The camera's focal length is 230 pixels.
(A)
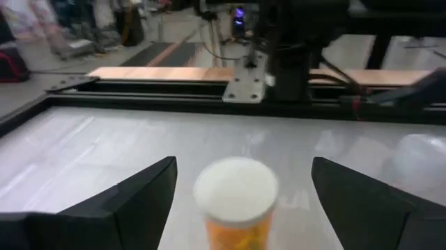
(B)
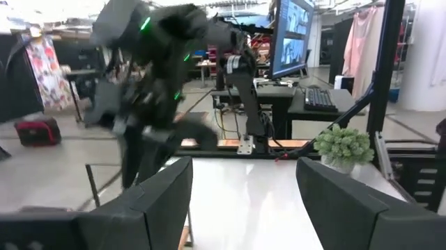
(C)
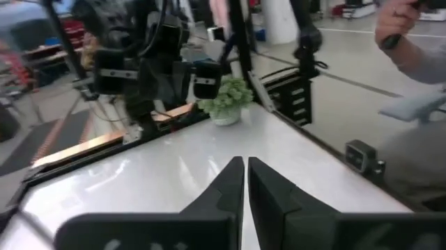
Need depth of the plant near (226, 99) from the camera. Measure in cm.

59.1 cm.

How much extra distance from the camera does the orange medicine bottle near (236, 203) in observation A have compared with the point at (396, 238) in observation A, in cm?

Looks like 5.0 cm.

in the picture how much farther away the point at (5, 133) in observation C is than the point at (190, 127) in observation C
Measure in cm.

By about 254.1 cm.

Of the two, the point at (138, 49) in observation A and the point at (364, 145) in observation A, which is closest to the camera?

It's the point at (364, 145) in observation A.

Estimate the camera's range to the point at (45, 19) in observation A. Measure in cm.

Roughly 342.3 cm from the viewpoint.

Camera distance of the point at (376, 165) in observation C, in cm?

About 39.7 cm from the camera.

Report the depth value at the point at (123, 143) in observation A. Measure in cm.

Its depth is about 26.1 cm.

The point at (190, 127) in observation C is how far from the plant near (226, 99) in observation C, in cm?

Roughly 18.1 cm in a straight line.

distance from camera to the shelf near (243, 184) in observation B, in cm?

Around 59.8 cm.

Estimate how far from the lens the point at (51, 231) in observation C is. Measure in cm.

Around 46.7 cm.

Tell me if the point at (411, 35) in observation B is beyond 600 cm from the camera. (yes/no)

no

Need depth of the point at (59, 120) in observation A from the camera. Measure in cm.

31.0 cm.

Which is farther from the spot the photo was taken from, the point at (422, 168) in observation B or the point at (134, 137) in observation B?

It would be the point at (422, 168) in observation B.

